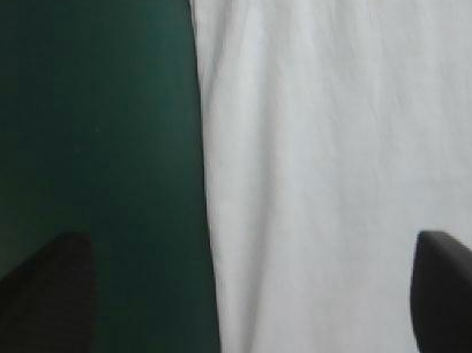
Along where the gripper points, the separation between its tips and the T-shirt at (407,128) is 174 millimeters.
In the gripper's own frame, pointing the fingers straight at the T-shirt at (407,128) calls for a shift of 80 millimeters to the right and 36 millimeters down.
